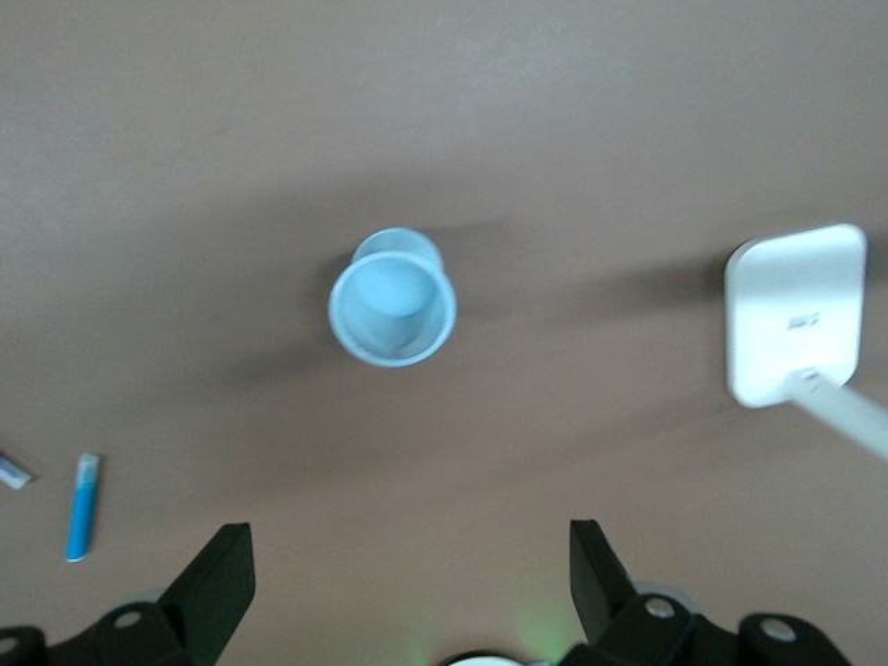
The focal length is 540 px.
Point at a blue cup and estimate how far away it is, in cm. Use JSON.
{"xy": [393, 299], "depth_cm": 47.7}
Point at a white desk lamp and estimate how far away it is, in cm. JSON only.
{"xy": [794, 285], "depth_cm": 48.0}
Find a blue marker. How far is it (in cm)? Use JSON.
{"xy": [88, 465], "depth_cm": 53.3}
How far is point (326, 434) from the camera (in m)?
0.54
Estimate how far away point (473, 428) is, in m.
0.54
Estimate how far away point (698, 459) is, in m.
0.57
